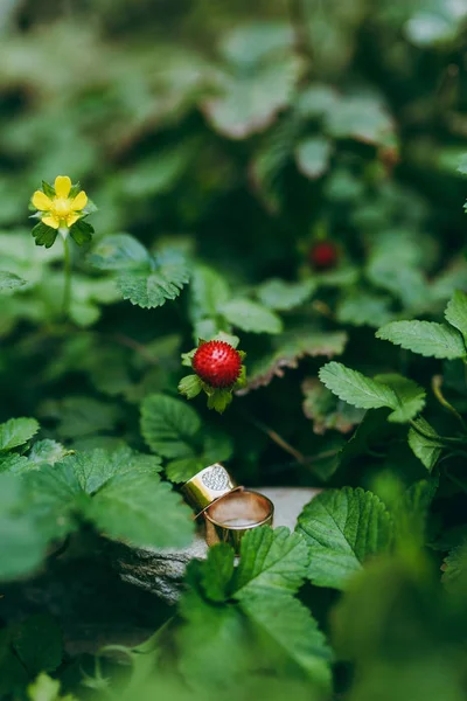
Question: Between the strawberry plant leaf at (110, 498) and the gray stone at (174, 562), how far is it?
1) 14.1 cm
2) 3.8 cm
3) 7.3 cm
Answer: 2

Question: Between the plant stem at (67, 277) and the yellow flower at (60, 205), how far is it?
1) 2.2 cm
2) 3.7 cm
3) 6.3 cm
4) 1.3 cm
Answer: 2

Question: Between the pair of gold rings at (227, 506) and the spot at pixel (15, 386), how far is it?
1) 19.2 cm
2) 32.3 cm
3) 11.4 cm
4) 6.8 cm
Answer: 3

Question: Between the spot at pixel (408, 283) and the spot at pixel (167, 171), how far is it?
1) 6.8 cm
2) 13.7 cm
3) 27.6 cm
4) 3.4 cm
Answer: 2

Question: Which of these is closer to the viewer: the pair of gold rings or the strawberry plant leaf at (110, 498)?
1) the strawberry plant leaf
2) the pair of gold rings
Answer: 1

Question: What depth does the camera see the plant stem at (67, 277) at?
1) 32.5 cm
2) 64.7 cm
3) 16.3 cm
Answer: 1

